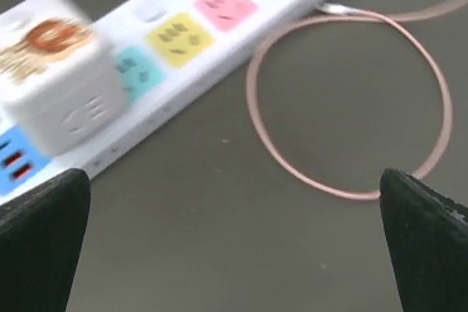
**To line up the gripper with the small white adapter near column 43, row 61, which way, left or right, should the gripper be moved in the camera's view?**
Left.

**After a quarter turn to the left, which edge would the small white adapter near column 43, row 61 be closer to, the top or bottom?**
Bottom.

